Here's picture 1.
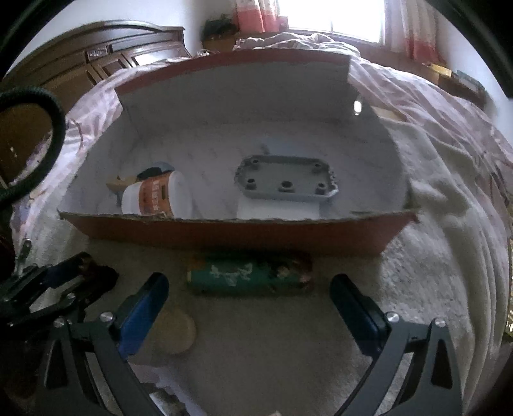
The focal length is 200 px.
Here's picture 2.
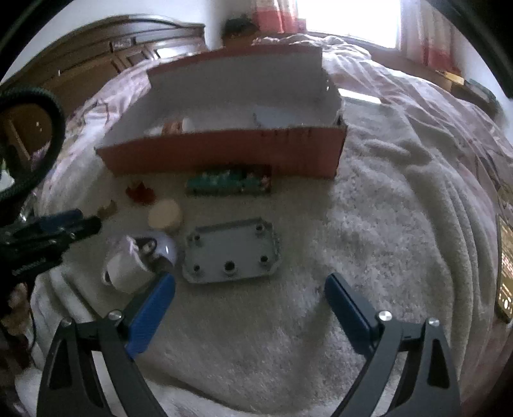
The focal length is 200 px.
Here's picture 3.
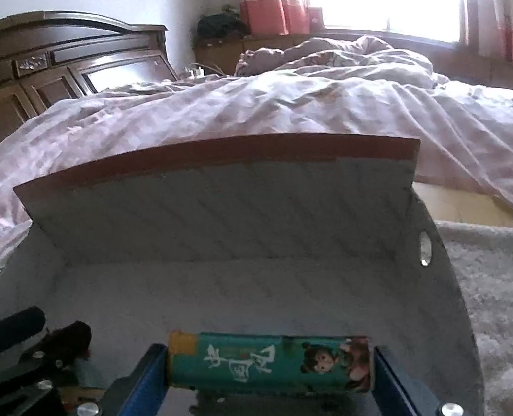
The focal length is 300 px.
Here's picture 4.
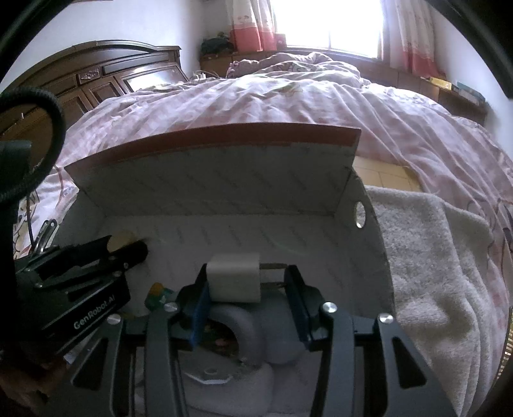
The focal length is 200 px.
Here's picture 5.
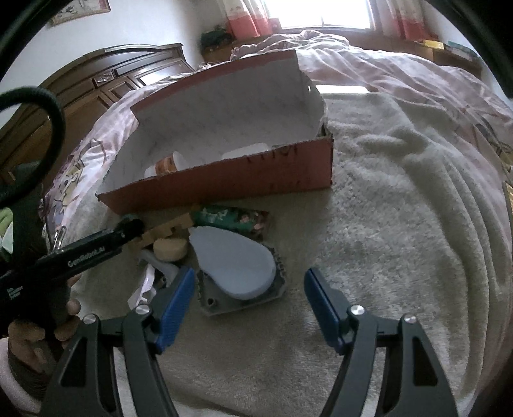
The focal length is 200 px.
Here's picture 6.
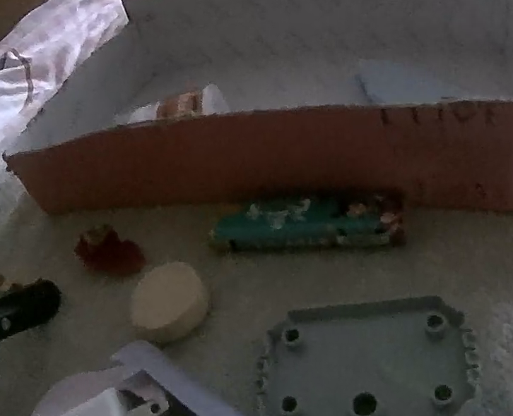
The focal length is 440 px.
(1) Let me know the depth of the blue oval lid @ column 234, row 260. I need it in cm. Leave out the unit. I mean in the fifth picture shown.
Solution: 13.0
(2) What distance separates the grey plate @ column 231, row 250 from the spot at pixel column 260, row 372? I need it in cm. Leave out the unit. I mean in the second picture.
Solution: 8.5
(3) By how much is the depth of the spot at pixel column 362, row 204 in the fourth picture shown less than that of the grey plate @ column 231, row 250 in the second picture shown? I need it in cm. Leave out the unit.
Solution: 2.6
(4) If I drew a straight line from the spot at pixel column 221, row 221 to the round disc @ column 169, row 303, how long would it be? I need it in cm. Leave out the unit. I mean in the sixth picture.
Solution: 4.2
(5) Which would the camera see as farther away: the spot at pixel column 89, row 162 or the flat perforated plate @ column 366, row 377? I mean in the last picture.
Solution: spot at pixel column 89, row 162
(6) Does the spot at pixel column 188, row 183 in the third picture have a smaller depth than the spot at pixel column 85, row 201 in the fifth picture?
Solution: Yes.
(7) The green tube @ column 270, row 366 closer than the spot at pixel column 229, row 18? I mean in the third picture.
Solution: Yes.
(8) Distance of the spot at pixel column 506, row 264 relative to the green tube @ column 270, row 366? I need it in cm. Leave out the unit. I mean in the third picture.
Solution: 19.1
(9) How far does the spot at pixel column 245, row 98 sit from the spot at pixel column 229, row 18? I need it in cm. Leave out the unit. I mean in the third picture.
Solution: 216.3
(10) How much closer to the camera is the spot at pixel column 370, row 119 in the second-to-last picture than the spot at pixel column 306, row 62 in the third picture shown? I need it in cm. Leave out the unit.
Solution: 70.1
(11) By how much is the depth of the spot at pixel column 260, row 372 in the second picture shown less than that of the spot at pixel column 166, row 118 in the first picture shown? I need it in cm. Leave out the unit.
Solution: 12.2
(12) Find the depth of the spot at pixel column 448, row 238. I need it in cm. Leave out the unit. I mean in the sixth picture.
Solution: 15.0
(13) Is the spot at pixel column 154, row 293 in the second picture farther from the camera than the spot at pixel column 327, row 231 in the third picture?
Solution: No.
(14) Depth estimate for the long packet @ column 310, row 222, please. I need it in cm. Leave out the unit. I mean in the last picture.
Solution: 16.2
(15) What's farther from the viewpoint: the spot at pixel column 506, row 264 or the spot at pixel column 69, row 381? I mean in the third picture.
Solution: spot at pixel column 506, row 264
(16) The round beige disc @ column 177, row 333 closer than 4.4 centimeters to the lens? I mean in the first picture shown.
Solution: No.
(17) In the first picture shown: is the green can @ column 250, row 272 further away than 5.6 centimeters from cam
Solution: Yes.
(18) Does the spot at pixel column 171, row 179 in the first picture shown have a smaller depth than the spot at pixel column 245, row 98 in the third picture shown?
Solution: Yes.
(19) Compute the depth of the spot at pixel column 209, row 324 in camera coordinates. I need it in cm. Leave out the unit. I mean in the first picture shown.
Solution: 10.8
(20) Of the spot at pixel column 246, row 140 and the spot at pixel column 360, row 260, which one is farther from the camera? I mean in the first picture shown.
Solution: spot at pixel column 246, row 140
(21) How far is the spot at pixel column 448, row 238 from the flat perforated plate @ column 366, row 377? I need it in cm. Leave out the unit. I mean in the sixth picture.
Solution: 6.4
